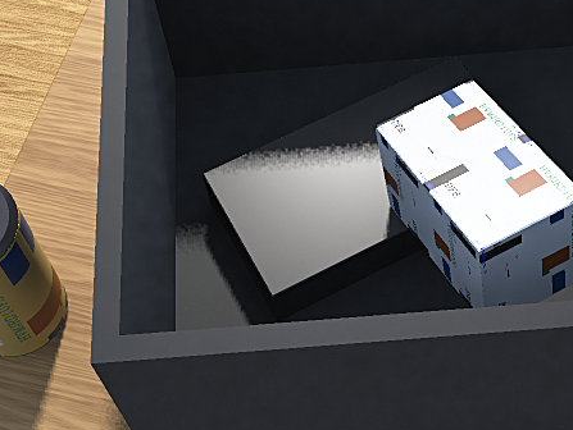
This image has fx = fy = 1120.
Which of the two, the box near 483,200 or point 310,56, is further from the camera?
It's point 310,56.

What's the camera's distance to point 487,28?
About 31 in from the camera.

Checking: how far is point 181,88 from my camera right now?
That's 32 in.

How far is point 221,213 from me, looking through this camera?
Point 221,213 sits about 29 in away.

Tell me how far into the scene point 192,22 sits, measured from the camera.
Roughly 30 in.

How far does the camera sit from point 389,158?
Its depth is about 26 in.

Depth to point 300,406, please.
It's 23 in away.

